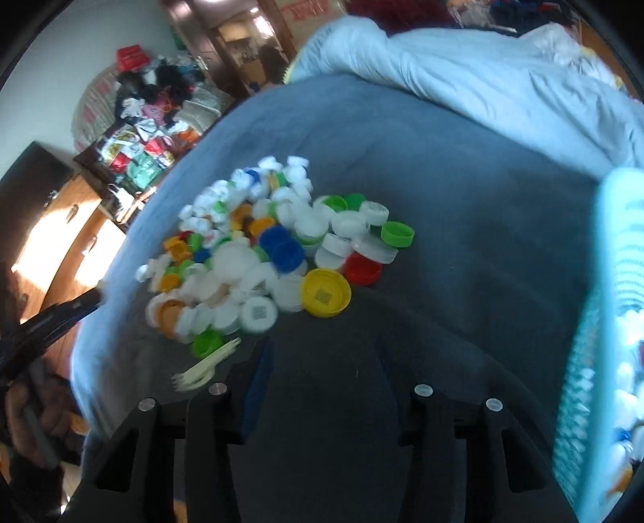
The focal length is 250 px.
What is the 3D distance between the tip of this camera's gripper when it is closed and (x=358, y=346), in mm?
58

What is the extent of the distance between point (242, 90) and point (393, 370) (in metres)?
2.950

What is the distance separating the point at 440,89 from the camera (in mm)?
330

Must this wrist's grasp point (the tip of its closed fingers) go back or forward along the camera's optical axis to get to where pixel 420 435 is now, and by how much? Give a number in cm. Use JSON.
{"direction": "back", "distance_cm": 7.2}

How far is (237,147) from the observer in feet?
1.782

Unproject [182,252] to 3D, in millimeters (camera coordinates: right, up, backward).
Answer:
(-189, 37, -314)

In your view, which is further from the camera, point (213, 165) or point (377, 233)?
point (213, 165)

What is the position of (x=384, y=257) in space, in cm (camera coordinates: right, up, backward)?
(5.6, 1.8, -20.0)

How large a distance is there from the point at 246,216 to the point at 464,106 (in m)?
0.431

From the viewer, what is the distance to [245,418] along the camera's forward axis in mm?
65

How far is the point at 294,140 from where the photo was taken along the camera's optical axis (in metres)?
0.446

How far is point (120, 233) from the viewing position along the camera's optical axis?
94.5 centimetres

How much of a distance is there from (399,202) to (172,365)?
0.306m

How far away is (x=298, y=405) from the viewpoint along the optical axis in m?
0.165

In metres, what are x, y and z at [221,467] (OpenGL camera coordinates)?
(-0.023, -0.046, -0.044)

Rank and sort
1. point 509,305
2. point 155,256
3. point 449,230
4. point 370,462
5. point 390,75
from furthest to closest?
point 390,75
point 155,256
point 449,230
point 509,305
point 370,462

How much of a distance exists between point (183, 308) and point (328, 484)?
202 mm

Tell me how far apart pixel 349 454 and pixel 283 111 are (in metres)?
0.793

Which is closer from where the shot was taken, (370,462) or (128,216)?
(370,462)

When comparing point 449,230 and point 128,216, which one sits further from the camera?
point 128,216

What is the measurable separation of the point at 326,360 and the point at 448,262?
13.2 centimetres

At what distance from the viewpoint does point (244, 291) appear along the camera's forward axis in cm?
21.1

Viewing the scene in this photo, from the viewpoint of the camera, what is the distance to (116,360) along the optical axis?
0.259 m

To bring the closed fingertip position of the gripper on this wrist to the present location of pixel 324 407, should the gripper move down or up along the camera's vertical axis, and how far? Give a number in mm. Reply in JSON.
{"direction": "down", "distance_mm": 55}

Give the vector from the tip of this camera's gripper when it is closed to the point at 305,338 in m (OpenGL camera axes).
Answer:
(-0.010, -0.011, -0.065)

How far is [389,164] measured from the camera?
305 millimetres

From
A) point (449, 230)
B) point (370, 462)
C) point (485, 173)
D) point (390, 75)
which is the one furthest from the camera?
point (390, 75)
